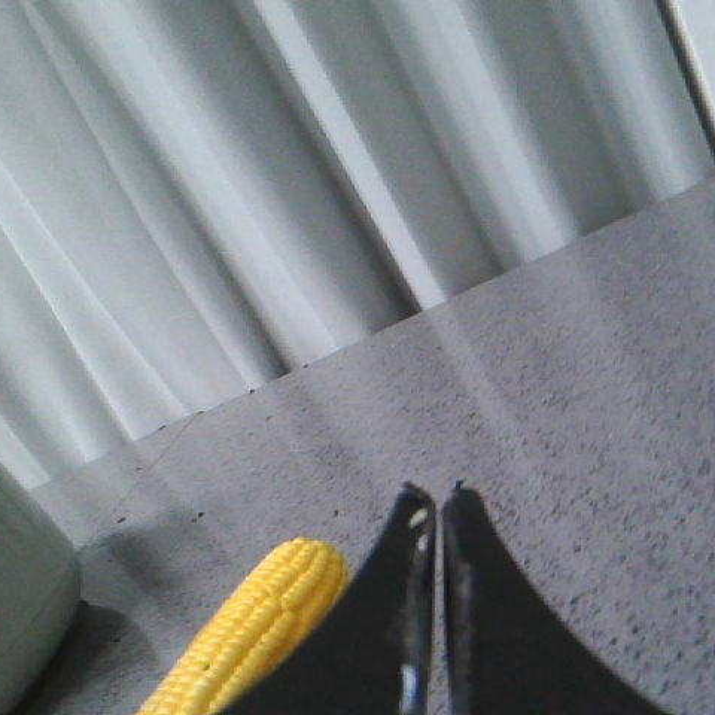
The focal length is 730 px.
alignment offset from the gripper axis to the white planter: left by 213 millimetres, down by 168 millimetres
alignment offset from the gripper axis to the corn: left by 53 millimetres, down by 109 millimetres
the corn approach depth from the fingertips: 120 millimetres
TCP to the white planter along tool axis: 217 millimetres
